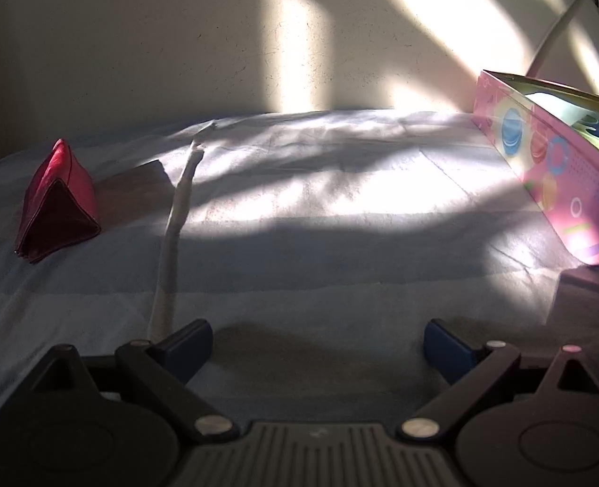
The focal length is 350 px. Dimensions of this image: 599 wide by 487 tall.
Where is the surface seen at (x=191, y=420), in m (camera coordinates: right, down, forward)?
(-0.022, 0.036, 0.063)

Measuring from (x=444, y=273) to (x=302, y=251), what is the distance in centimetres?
8.1

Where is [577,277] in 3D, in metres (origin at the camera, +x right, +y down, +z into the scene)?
(0.173, 0.022, 0.169)

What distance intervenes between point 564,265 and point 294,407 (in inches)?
7.32

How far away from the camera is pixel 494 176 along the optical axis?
10.61 inches

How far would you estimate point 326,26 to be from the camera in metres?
0.357

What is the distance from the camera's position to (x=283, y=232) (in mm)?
215

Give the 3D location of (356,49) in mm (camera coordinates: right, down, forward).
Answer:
(66, -235, 376)

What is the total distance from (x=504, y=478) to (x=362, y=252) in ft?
0.529

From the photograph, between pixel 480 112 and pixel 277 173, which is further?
pixel 480 112

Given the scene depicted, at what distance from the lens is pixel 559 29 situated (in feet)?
1.098

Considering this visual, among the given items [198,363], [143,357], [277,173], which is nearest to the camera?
[143,357]

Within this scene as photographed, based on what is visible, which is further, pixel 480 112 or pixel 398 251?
pixel 480 112

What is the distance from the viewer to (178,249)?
0.678 feet

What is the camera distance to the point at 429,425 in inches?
2.36

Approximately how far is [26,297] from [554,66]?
2.181 ft

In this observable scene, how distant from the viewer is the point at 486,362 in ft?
0.272

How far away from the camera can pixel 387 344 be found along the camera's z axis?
14.9 cm

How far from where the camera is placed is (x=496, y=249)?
19.4 cm

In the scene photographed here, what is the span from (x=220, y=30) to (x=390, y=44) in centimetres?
20.6

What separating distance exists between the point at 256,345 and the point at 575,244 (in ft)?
0.682

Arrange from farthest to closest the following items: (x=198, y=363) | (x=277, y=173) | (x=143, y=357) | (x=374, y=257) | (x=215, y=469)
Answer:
1. (x=277, y=173)
2. (x=374, y=257)
3. (x=198, y=363)
4. (x=143, y=357)
5. (x=215, y=469)
